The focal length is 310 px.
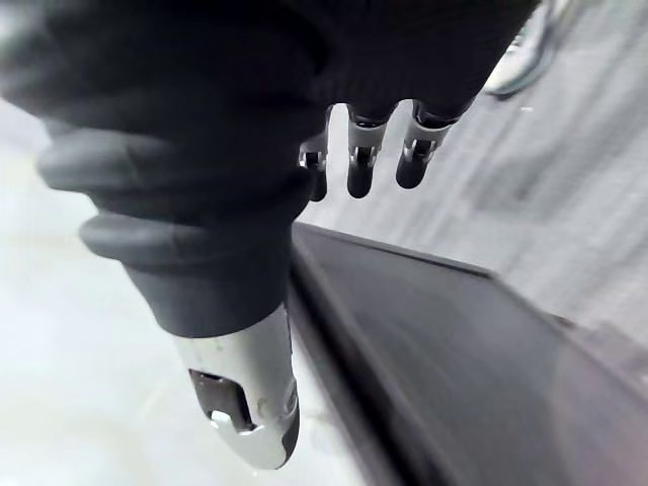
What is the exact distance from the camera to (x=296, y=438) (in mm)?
92

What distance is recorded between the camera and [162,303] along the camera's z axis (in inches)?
2.41

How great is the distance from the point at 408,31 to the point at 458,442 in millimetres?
203

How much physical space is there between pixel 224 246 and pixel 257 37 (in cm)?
3.2

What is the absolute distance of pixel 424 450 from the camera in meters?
0.158

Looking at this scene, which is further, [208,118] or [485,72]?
[485,72]

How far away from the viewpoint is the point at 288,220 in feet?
0.203

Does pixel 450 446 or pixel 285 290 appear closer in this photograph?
pixel 285 290

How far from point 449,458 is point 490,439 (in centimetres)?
5.0

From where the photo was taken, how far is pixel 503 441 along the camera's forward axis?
19.6cm

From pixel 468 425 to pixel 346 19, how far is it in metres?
0.226

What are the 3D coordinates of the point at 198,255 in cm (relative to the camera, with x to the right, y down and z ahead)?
(-2.1, 0.0, 5.4)

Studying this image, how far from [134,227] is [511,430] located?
26.4cm

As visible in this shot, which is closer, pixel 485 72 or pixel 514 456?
pixel 485 72

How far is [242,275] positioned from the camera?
0.198ft

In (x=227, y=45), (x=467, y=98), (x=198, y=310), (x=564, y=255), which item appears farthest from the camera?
(x=564, y=255)

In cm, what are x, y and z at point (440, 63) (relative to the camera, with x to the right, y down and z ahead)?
(2.6, -4.0, 6.4)

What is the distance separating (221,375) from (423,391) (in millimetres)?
171

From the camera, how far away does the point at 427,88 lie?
73mm

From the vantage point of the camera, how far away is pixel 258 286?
0.208ft

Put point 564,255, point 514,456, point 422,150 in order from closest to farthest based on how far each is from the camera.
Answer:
point 422,150
point 514,456
point 564,255

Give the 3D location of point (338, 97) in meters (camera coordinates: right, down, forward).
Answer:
(0.005, -0.032, 0.063)

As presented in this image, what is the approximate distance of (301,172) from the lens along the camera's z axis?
61mm
